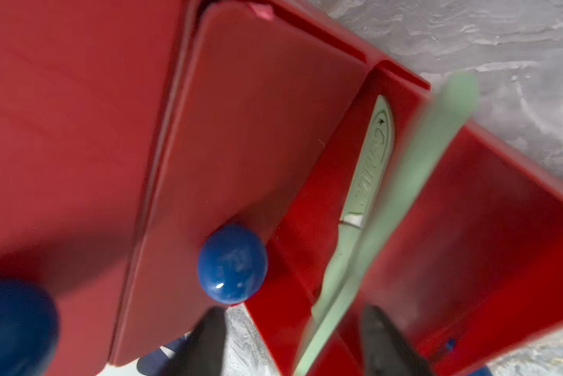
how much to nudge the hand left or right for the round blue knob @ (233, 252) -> Maybe 0.025 metres to the left.
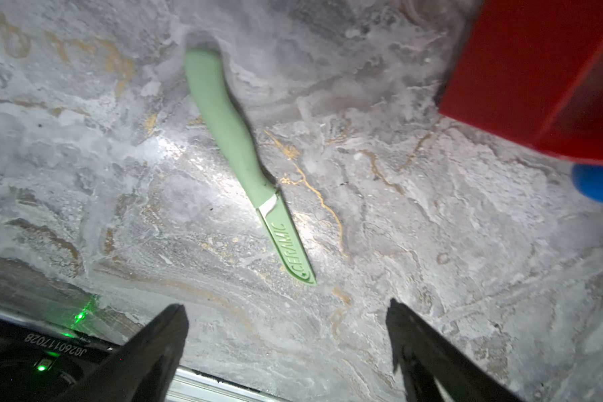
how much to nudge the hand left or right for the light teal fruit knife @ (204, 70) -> Maybe 0.043 metres to the left.
